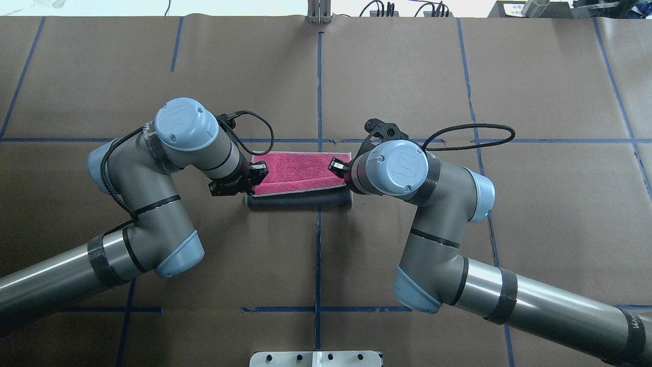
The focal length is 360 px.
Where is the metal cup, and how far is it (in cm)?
(534, 8), 107.7 cm
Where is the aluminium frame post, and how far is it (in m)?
(319, 11), 0.991 m
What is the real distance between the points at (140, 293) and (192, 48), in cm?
64.8
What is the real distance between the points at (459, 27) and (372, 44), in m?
0.261
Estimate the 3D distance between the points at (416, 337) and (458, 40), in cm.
80.0
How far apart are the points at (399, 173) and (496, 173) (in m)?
0.502
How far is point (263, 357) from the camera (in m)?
0.710
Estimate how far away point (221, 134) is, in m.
0.554
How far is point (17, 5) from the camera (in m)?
1.171
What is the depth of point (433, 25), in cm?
102.9
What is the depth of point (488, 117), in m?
0.927
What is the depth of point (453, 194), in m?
0.510
